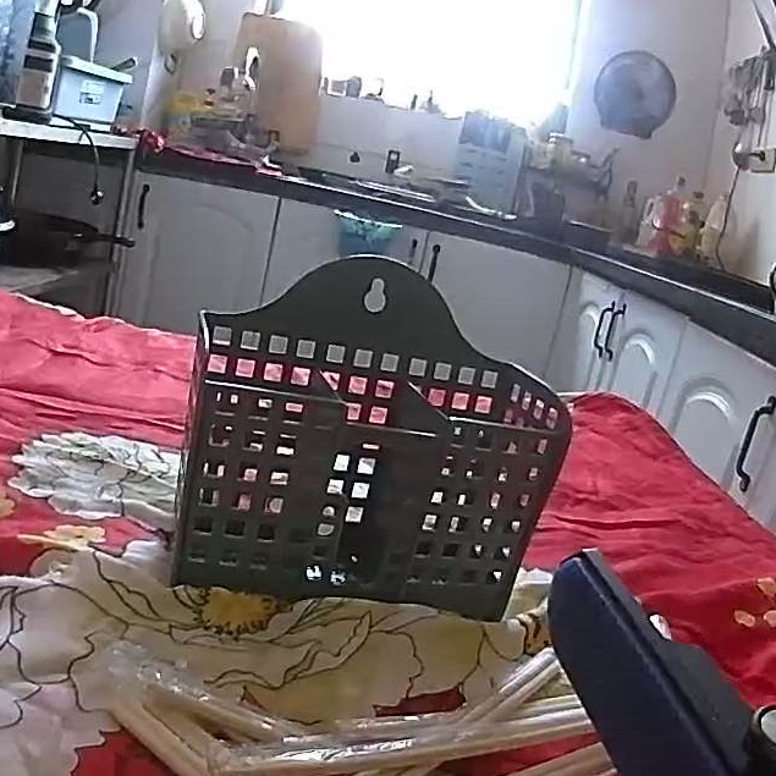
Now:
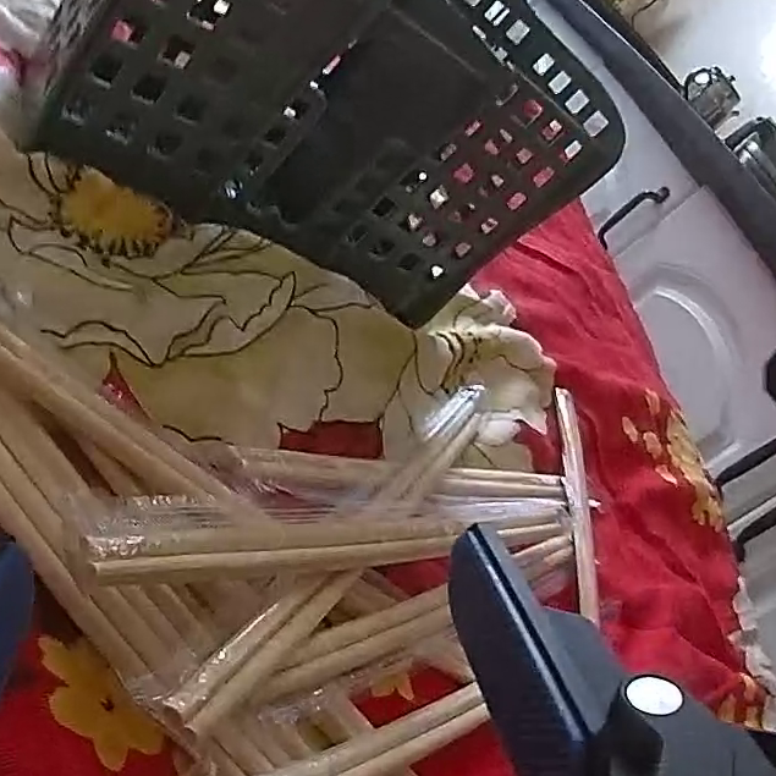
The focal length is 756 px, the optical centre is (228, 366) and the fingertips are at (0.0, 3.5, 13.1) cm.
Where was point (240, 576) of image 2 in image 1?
[328, 773]
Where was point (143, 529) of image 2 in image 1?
[255, 754]
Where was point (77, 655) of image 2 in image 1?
out of view
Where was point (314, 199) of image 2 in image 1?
[377, 560]
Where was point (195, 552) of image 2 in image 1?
[290, 759]
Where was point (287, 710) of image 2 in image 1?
out of view
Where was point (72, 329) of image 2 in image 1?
[218, 677]
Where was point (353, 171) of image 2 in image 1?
[392, 533]
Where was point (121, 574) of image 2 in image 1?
[235, 773]
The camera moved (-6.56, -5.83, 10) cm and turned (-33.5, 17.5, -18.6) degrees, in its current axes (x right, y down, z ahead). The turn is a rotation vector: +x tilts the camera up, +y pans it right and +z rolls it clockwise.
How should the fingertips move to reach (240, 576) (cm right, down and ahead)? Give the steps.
Same point in image 1: (328, 773)
Lens distortion: too large to triangulate
Depth ≈ 14.8 cm
Right of the camera = (x - centre x) · depth / focal length = (240 - 228) · 14.8 / 756 = 0.2 cm
Down from the camera = (y - centre y) · depth / focal length = (576 - 366) · 14.8 / 756 = 4.1 cm
Offset = (right, down, depth) - fingertips = (0.2, 4.1, 14.8) - (0.0, 3.5, 13.1) = (0.2, 0.6, 1.7) cm
Is that point where the fingertips would close? maybe
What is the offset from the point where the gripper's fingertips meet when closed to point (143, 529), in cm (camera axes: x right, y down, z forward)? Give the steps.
Same point in image 1: (255, 754)
Lens distortion: too large to triangulate
Depth ≈ 14.0 cm
Right of the camera = (x - centre x) · depth / focal length = (143 - 228) · 14.0 / 756 = -1.6 cm
Down from the camera = (y - centre y) · depth / focal length = (529 - 366) · 14.0 / 756 = 3.0 cm
Offset = (right, down, depth) - fingertips = (-1.6, 3.0, 14.0) - (0.0, 3.5, 13.1) = (-1.6, -0.5, 0.9) cm
Is that point where the fingertips would close? maybe
